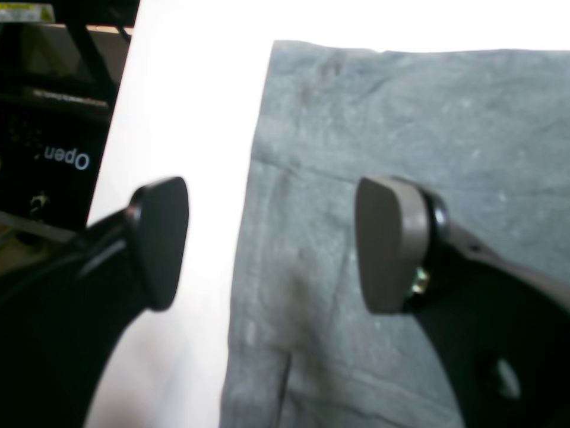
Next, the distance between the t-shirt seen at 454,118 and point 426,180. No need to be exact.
Close to 40 mm.
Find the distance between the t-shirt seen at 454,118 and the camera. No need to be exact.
Estimated at 193 mm.
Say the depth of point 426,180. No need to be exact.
Maybe 193 mm.
